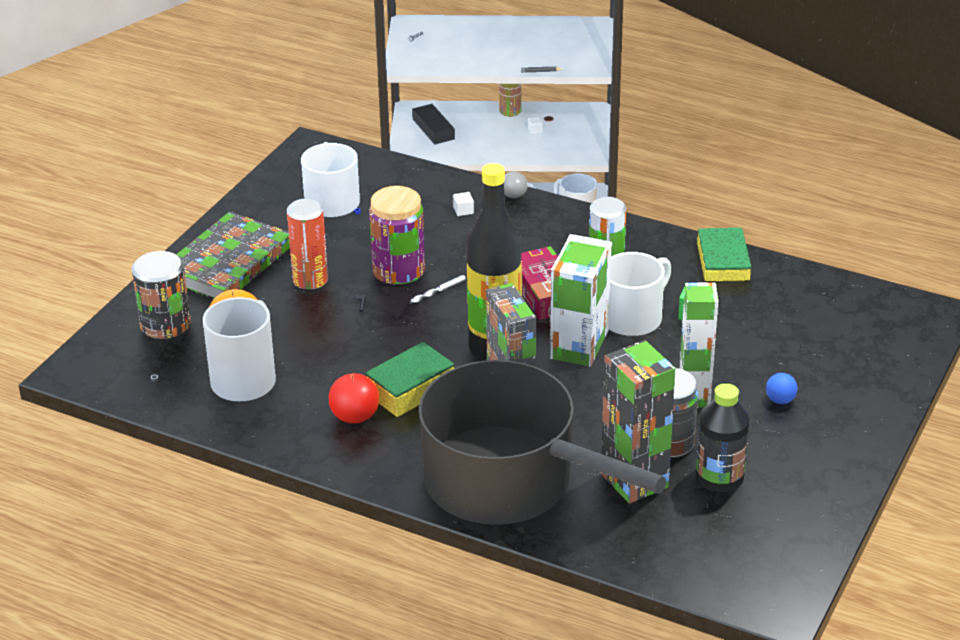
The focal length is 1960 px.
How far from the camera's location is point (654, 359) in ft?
8.116

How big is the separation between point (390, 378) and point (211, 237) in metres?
0.473

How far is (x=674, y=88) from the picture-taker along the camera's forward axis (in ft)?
17.084

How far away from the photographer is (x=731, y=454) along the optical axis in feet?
8.313

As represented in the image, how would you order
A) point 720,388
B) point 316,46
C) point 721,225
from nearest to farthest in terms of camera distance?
point 720,388, point 721,225, point 316,46

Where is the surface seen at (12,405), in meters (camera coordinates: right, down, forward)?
(-0.998, 0.182, 4.181)

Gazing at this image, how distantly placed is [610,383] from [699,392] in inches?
9.55

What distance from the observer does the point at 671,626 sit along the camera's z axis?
364.1 cm

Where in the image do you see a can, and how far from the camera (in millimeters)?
(307, 244), 2888 millimeters

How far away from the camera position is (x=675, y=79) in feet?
17.208

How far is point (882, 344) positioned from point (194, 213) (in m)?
2.339

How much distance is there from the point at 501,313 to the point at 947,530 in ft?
5.161

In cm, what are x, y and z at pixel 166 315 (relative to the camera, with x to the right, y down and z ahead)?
(-45.1, -0.6, 282.1)

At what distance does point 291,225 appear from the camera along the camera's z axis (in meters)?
2.878

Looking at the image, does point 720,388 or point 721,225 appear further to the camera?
point 721,225

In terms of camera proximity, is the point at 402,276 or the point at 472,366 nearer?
the point at 472,366

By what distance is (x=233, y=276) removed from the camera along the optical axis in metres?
2.934

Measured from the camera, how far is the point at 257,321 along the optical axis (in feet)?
9.031
